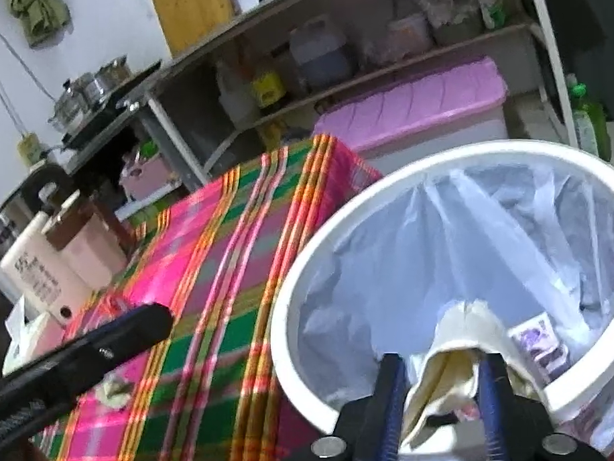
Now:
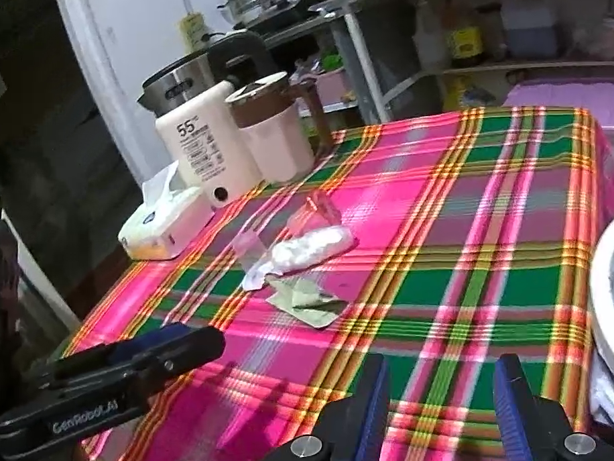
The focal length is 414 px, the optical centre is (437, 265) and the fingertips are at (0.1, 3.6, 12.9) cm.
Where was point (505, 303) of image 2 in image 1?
[222, 352]
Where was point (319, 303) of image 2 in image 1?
[119, 388]
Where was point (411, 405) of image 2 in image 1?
[166, 453]
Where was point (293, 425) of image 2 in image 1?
out of view
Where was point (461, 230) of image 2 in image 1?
[205, 294]
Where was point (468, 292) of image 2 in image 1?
[201, 350]
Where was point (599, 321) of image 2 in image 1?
[272, 351]
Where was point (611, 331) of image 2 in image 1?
[278, 358]
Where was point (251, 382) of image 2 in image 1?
out of view
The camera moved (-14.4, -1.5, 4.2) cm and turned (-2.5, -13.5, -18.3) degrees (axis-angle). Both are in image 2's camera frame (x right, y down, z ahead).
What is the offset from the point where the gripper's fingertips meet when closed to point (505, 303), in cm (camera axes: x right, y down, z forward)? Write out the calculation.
Match in image 1: (222, 352)
Lens distortion: too large to triangulate
Depth: about 25.8 cm
Right of the camera = (x - centre x) * depth / focal length = (505 - 437) * 25.8 / 414 = 4.2 cm
Down from the camera = (y - centre y) * depth / focal length = (303 - 265) * 25.8 / 414 = 2.4 cm
From the fingertips = (right, down, depth) - fingertips = (4.2, 2.4, 25.8) - (0.1, 3.6, 12.9) = (4.1, -1.2, 12.9) cm
Between the fingers? no
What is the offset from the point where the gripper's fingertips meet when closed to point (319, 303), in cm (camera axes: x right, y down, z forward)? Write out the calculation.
Match in image 1: (119, 388)
Lens distortion: too large to triangulate
Depth: about 29.5 cm
Right of the camera: about -8.7 cm
Down from the camera: about 2.8 cm
From the fingertips = (right, down, depth) - fingertips = (-8.7, 2.8, 29.5) - (0.1, 3.6, 12.9) = (-8.8, -0.8, 16.6) cm
Between the fingers? no
